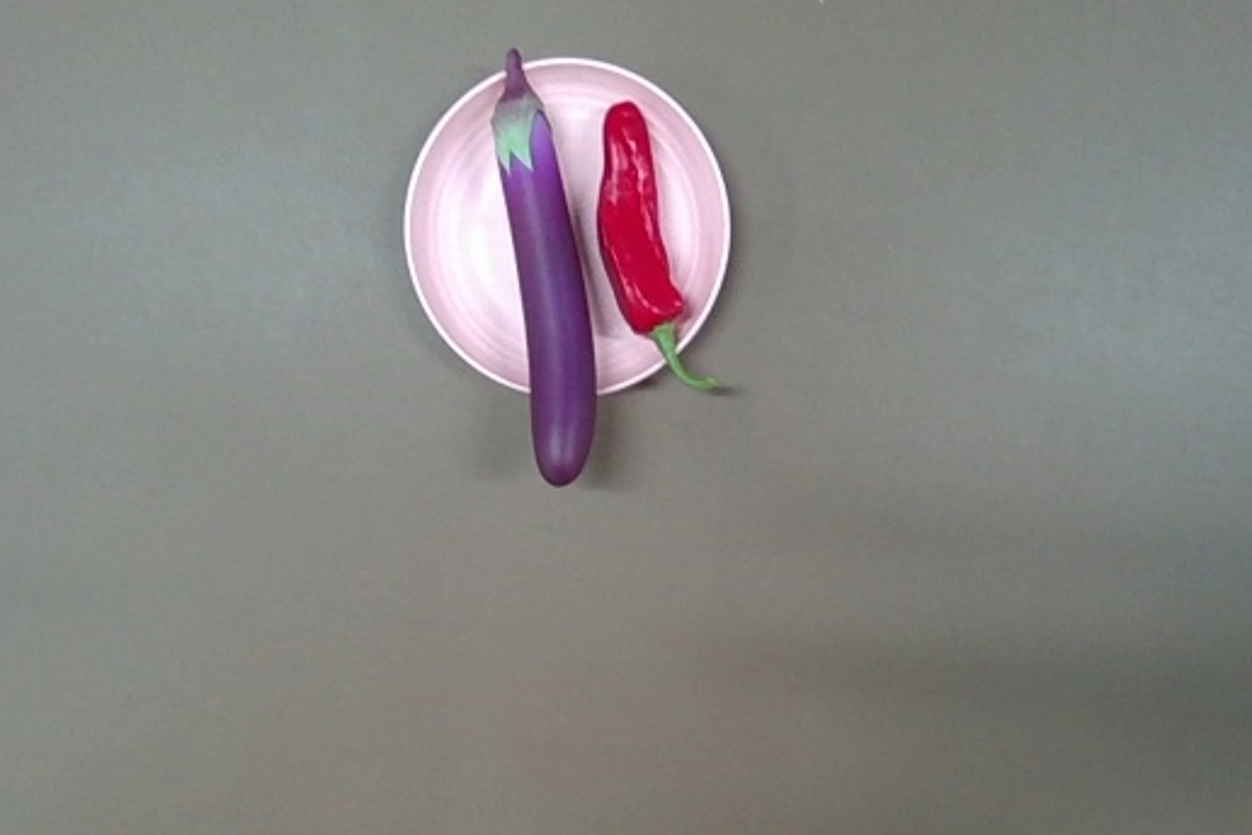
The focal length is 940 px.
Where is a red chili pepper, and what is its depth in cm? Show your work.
Position in the image: (634, 251)
Endpoints: (605, 117), (671, 368)
Size in the image = √((671 − 605)² + (368 − 117)²) = 260 px
Real size ≈ 15.2 cm
Distance from the camera = focal length × real size / size in the image = 940 × 15.2 / 260 = 55.0 cm
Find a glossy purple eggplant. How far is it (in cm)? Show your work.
Position in the image: (559, 328)
Endpoints: (518, 269), (581, 261)
Size in the image = √((581 − 518)² + (269 − 261)²) = 64 px
Real size ≈ 3.7 cm
Distance from the camera = focal length × real size / size in the image = 940 × 3.7 / 64 = 54.3 cm
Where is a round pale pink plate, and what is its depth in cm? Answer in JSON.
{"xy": [454, 214], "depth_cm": 58.9}
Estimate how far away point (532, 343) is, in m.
0.557
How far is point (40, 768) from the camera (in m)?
0.680
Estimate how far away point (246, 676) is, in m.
0.661
